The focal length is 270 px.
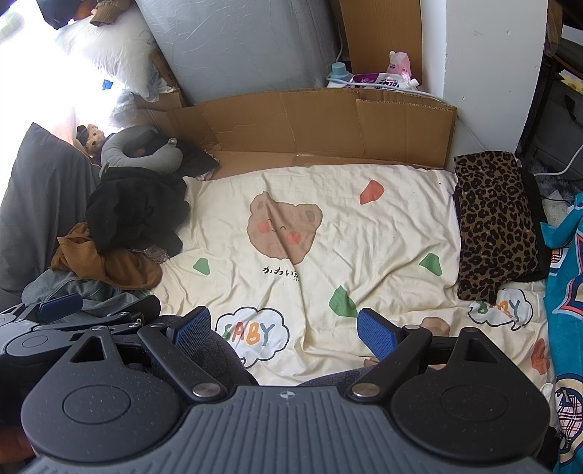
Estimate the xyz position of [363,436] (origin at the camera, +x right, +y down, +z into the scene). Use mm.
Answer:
(15, 37, 43)

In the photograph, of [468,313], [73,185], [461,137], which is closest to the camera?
[468,313]

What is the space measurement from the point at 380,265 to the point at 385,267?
12mm

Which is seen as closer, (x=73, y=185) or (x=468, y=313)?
(x=468, y=313)

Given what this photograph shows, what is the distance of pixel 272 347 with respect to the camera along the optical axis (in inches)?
21.18

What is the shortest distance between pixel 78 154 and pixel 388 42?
106.9 cm

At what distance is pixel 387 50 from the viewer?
676mm

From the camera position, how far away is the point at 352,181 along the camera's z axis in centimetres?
70.2

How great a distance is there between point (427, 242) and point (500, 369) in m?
0.565

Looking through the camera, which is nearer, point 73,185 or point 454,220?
point 454,220

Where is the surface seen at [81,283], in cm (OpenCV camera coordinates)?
(-57.3, 9.7, 59.7)

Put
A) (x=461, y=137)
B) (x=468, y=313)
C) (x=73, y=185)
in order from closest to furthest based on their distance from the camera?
(x=468, y=313), (x=461, y=137), (x=73, y=185)

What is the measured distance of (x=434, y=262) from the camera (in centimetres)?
53.5

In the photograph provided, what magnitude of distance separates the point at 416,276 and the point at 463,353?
0.510m

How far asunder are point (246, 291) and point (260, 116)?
19.92 inches

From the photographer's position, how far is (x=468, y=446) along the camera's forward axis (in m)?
0.034

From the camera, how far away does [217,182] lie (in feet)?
2.697

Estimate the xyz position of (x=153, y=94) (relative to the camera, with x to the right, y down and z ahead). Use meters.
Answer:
(-0.429, -0.491, 0.697)

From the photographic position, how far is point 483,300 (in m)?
0.451

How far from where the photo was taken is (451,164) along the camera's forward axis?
0.625 meters

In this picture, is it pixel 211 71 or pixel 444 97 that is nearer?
pixel 444 97

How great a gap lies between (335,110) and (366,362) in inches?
23.30

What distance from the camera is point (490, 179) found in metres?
0.503
